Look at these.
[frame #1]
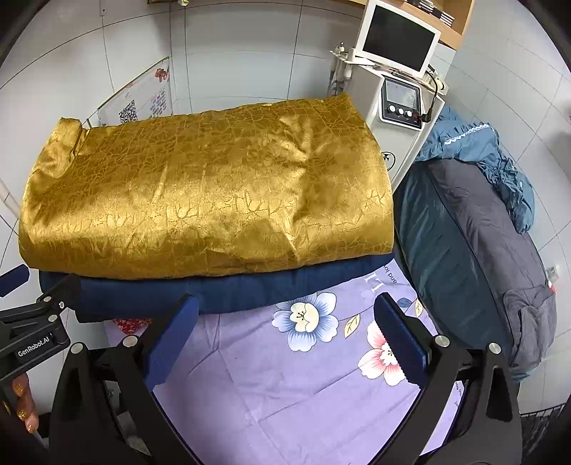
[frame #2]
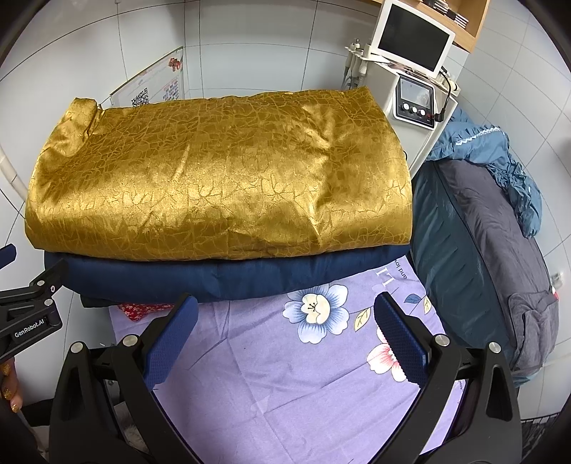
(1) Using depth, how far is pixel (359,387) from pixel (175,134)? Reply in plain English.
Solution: I get 21.6 inches.
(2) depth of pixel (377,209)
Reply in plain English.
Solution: Depth: 9.4 inches.
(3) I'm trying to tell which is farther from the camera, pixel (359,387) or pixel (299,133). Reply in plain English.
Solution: Pixel (359,387) is deeper.
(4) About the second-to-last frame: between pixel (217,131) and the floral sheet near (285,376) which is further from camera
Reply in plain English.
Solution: The farther one is the floral sheet near (285,376).
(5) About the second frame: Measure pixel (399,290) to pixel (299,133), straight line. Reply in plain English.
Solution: Roughly 17.7 inches.
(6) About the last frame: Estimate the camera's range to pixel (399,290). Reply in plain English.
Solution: 19.3 inches, roughly.
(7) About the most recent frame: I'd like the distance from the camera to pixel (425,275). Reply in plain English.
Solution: Approximately 40.4 inches.
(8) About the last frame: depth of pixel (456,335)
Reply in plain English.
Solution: Pixel (456,335) sits about 28.4 inches away.
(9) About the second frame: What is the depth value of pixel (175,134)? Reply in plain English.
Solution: Roughly 8.4 inches.
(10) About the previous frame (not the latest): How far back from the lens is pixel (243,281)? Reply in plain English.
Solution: Pixel (243,281) sits about 10.1 inches away.
